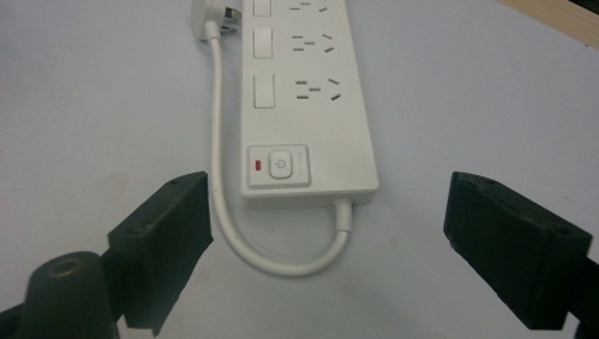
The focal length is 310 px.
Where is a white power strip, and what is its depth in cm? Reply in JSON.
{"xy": [308, 167], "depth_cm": 19.0}
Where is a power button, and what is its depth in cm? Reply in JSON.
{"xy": [280, 157], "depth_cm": 19.0}
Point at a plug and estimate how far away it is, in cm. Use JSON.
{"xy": [206, 14], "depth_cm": 23.4}
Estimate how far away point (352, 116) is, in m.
0.208
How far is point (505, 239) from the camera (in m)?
0.075
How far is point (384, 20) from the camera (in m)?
0.284
